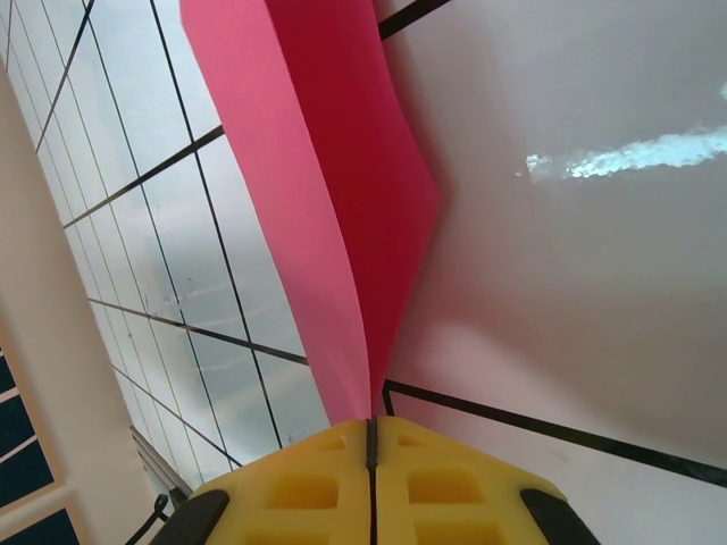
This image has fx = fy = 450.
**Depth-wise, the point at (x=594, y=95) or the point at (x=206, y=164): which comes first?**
Between the point at (x=594, y=95) and the point at (x=206, y=164), the one closer to the camera is the point at (x=594, y=95).

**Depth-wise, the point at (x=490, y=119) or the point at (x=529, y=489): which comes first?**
Between the point at (x=490, y=119) and the point at (x=529, y=489), the one closer to the camera is the point at (x=529, y=489).

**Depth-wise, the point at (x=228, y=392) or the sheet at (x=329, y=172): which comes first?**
Between the point at (x=228, y=392) and the sheet at (x=329, y=172), the one closer to the camera is the sheet at (x=329, y=172).

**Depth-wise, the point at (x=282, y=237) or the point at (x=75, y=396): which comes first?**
Between the point at (x=282, y=237) and the point at (x=75, y=396), the one closer to the camera is the point at (x=282, y=237).

